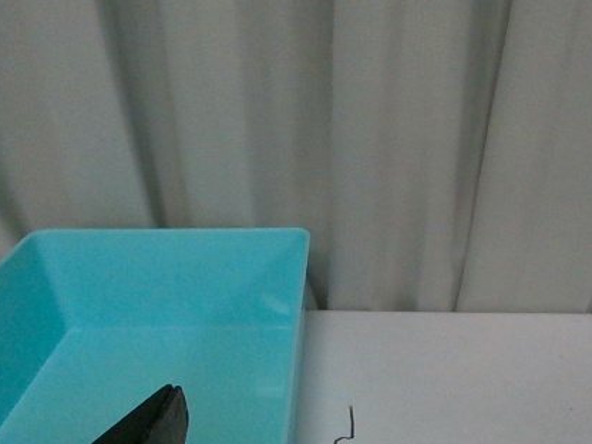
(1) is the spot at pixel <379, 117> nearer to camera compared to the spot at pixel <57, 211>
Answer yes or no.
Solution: Yes.
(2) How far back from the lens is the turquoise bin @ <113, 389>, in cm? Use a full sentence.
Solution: The distance between the lens and the turquoise bin @ <113, 389> is 47.3 centimeters.
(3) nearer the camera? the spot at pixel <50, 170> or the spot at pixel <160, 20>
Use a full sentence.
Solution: Depth-wise, of the spot at pixel <50, 170> and the spot at pixel <160, 20>, the nearer is the spot at pixel <160, 20>.
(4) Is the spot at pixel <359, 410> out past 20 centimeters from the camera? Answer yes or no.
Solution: Yes.
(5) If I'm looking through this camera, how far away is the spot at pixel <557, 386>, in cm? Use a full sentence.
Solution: The z-distance from the camera to the spot at pixel <557, 386> is 44.8 centimeters.
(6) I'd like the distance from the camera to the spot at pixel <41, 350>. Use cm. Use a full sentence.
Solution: Along the camera's viewing axis, the spot at pixel <41, 350> is 50.4 centimeters out.
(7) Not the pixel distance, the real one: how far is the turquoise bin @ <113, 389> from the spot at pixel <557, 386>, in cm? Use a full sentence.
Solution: As the crow flies, the turquoise bin @ <113, 389> to the spot at pixel <557, 386> is 37.0 centimeters.
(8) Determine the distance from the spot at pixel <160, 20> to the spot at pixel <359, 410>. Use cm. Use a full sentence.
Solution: The spot at pixel <160, 20> and the spot at pixel <359, 410> are 33.2 centimeters apart.
